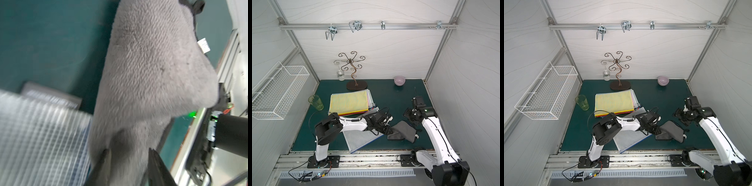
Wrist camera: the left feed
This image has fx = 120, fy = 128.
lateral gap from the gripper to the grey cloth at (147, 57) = 11 mm to the right.
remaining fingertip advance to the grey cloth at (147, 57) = 25 mm.
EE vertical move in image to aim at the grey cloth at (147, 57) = Up.
